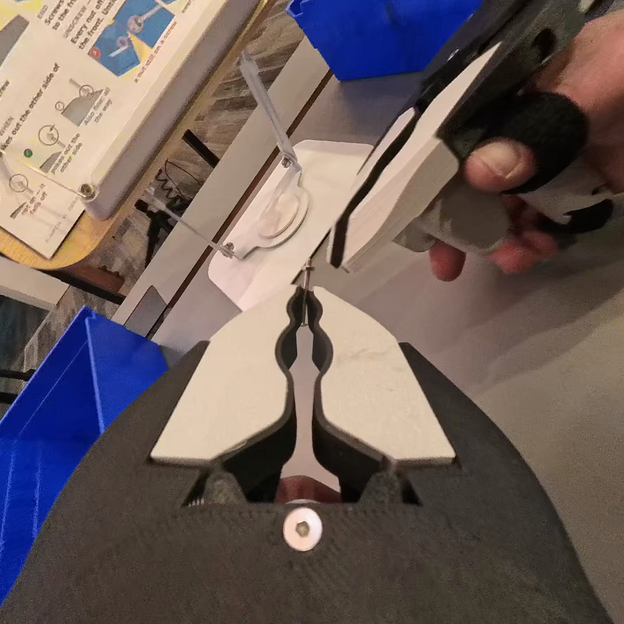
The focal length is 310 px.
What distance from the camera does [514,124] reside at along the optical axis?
11.2 cm

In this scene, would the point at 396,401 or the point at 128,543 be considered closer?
the point at 128,543

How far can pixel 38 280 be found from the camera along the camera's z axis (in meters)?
3.29

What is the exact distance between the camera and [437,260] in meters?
0.18

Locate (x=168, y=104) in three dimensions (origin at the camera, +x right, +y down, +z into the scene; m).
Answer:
(-0.102, -0.147, 0.219)

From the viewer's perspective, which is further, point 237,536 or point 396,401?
point 396,401

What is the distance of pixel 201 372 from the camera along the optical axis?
8.2 centimetres

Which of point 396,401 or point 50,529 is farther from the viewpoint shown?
point 396,401

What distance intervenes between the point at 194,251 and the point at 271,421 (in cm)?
46.5

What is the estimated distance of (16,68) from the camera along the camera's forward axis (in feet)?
0.74

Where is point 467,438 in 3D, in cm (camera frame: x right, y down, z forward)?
(3.4, 2.8, 6.8)

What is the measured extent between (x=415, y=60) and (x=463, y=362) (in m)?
0.33

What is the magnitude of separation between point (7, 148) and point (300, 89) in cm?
41.2

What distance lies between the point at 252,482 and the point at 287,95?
1.956ft

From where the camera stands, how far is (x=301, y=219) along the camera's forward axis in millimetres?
344

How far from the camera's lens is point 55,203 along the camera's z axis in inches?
9.04

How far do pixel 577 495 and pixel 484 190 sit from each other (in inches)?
5.88

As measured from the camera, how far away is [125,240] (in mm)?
2980

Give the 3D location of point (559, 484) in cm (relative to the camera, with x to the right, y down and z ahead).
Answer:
(12.1, 8.5, 15.4)

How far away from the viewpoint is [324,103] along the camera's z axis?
0.43m

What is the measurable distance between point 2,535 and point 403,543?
449 millimetres
